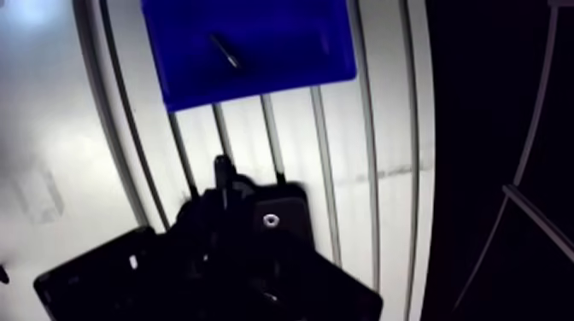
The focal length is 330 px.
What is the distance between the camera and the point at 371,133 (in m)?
0.34

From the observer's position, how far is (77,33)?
0.27 metres

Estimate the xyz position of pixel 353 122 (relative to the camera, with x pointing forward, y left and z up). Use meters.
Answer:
(0.325, -0.070, 0.047)

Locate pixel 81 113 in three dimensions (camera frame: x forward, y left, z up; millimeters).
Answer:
(311, 225, 62)

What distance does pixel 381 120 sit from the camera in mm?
324

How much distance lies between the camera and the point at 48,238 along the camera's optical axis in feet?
1.26

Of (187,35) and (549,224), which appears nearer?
(187,35)

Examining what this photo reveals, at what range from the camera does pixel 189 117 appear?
12.84 inches

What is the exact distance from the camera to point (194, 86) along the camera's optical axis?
29.7cm

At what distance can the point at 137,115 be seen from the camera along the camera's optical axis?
326mm

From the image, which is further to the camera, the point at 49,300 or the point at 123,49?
the point at 123,49

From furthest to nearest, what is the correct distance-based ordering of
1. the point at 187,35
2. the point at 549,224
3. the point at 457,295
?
the point at 457,295 > the point at 549,224 > the point at 187,35

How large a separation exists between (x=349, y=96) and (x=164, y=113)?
0.19 meters

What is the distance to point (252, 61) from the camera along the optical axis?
298mm

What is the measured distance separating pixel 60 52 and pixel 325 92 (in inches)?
11.52

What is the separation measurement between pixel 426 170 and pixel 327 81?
181 mm

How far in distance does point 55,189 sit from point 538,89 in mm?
1801

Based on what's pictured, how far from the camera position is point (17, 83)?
29.3 cm

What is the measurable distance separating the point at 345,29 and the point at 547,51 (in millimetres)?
1555

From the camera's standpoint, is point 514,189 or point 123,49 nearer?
point 123,49

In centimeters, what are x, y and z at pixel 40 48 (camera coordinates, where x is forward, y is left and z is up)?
(27.8, 27.7, 13.8)

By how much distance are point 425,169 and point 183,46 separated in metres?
0.29

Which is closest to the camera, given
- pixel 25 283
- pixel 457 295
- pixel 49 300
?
pixel 49 300
